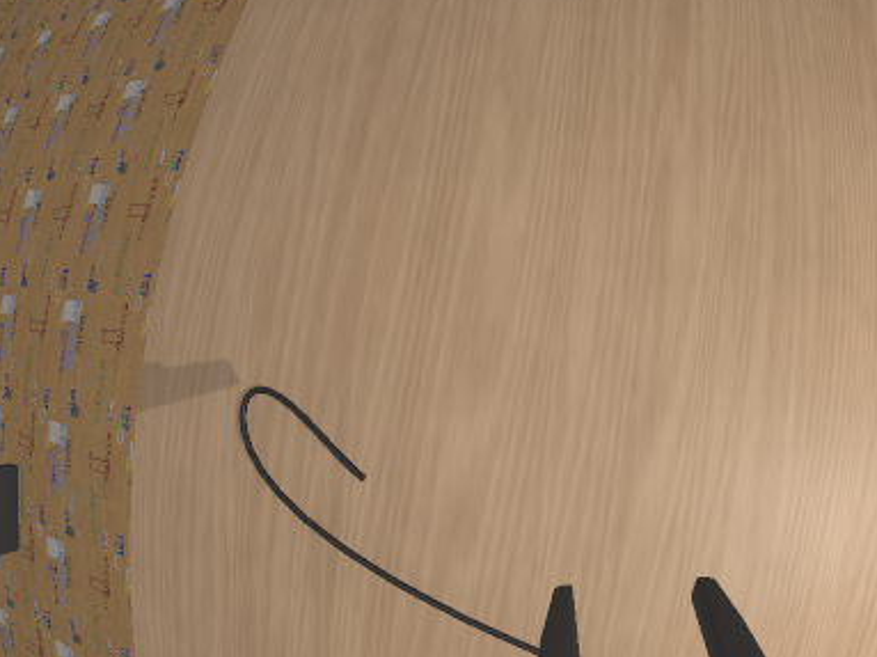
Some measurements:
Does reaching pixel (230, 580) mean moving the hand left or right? left
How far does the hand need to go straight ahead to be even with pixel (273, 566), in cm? 12.2 centimetres
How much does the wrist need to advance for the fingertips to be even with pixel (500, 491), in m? 0.145 metres
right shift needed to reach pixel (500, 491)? nope
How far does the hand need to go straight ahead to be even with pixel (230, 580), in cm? 11.7 centimetres
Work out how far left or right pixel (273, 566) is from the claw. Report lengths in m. left by 0.171 metres
